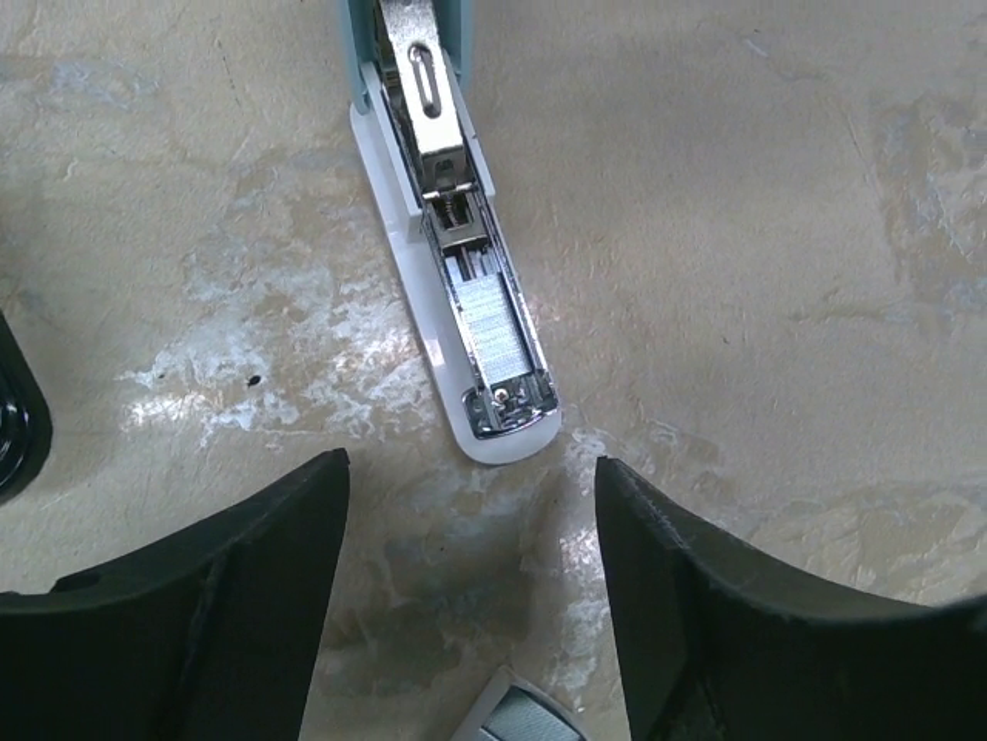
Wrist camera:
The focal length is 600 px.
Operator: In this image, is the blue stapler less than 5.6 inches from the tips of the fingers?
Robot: Yep
